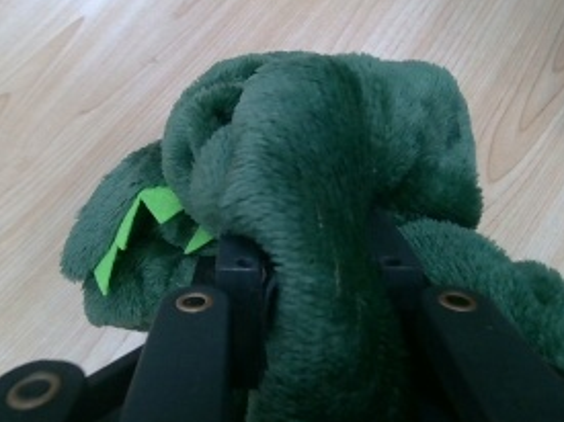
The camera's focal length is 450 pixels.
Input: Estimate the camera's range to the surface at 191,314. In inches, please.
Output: About 2.7 in.
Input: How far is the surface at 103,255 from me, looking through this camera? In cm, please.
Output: About 12.2 cm.
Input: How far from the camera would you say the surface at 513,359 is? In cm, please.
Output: About 6.0 cm.
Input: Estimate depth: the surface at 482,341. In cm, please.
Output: About 6.4 cm.
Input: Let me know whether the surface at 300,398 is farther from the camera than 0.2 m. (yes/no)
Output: No.
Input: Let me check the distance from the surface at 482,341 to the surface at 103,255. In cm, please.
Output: About 9.7 cm.
